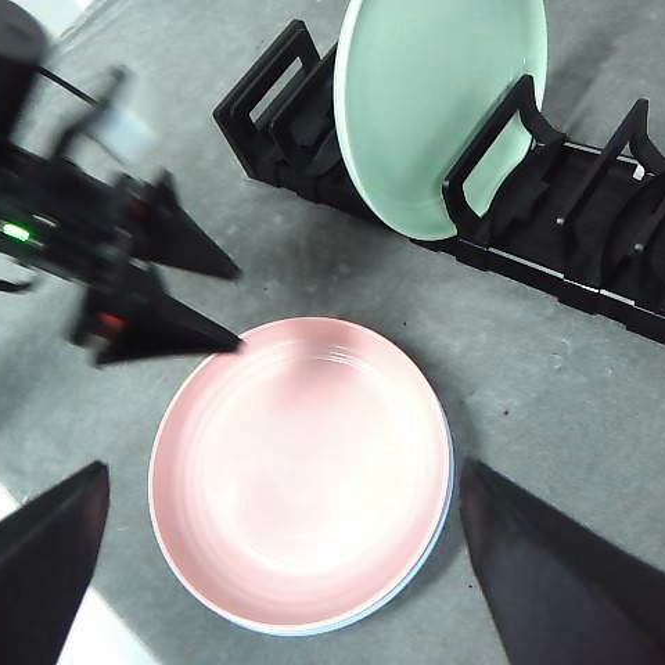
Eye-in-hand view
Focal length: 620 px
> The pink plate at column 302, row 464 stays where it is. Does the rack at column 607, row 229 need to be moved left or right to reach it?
left
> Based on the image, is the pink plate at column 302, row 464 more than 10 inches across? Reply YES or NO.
NO.
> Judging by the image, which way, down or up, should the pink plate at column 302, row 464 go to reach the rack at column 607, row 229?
up
